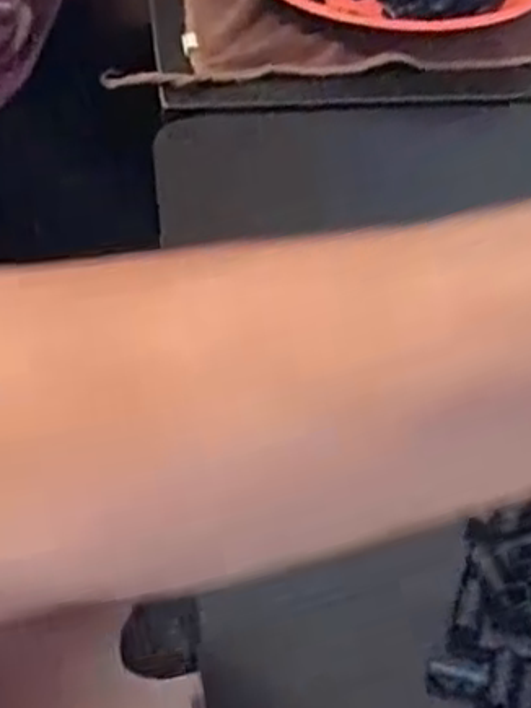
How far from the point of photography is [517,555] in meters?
0.34

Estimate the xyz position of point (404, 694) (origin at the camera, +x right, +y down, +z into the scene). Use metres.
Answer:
(0.042, 0.103, 0.326)

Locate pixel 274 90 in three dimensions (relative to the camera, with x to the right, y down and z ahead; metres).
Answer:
(0.005, -0.152, 0.605)

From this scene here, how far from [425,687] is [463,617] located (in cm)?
2.5

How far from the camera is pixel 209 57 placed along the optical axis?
60.0 centimetres

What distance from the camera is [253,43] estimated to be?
614 mm

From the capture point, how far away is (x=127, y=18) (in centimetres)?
122.0

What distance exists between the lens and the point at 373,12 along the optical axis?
25.17 inches

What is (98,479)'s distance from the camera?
258 millimetres

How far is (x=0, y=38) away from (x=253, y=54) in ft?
1.28

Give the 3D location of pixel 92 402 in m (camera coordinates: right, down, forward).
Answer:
(-0.039, 0.011, 0.248)

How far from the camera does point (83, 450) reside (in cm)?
25.5

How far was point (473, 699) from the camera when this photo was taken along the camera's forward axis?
321mm

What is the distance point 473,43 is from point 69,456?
1.463 ft

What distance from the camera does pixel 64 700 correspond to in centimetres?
102.3
